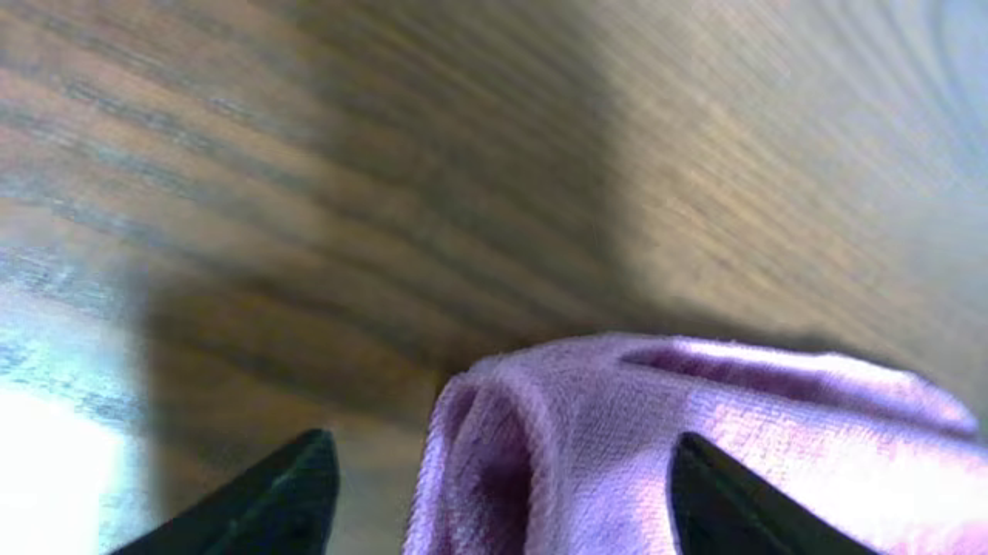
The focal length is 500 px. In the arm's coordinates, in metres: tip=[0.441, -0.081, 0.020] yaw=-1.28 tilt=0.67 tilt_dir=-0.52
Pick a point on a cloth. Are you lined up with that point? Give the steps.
Cloth: at (561, 421)
Where the gripper would land if it went straight down: (473, 443)
Gap right in the picture ≈ 0.016 m
Gap up in the picture ≈ 0.005 m
Picture right, in the arm's axes = (cos(yaw), sin(yaw)) = (cos(-1.28), sin(-1.28)) = (0.287, -0.958)
Picture up, in the arm's axes = (-sin(yaw), cos(yaw)) = (0.958, 0.287)
Move = gap right × picture right + gap up × picture up = 0.016 × (0.287, -0.958) + 0.005 × (0.958, 0.287) = (0.009, -0.014) m
Goal = tip + move = (0.441, -0.081) + (0.009, -0.014) = (0.450, -0.095) m
Distance to move = √(0.009² + (-0.014)²) = 0.017 m
Lined up (within 0.02 m)? 0.017 < 0.02, so yes
